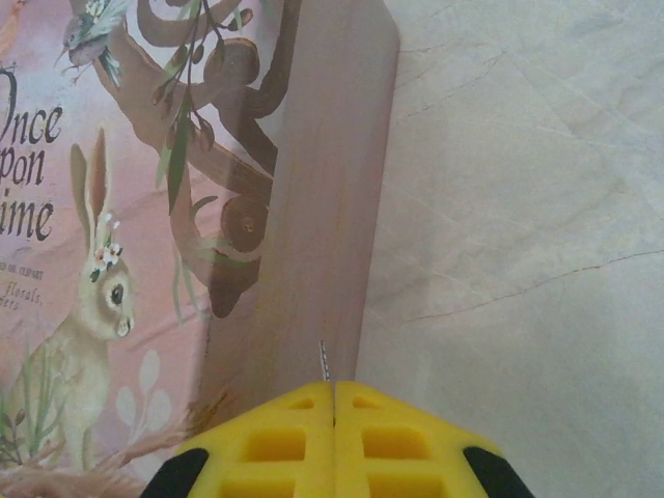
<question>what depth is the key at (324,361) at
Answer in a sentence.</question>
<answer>The depth is 121 millimetres.</answer>
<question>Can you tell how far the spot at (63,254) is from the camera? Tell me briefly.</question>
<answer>Depth: 105 millimetres.</answer>
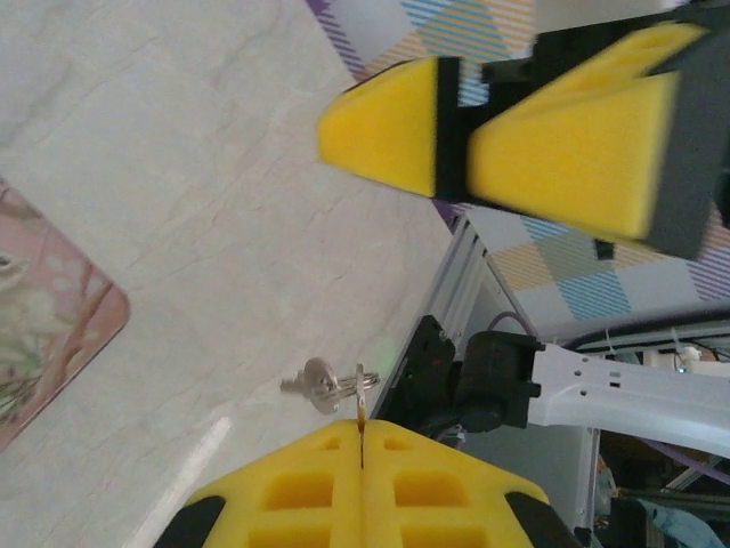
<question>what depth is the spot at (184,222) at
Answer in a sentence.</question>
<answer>The depth is 360 millimetres.</answer>
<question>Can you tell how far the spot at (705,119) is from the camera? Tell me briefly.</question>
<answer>Depth: 96 millimetres.</answer>
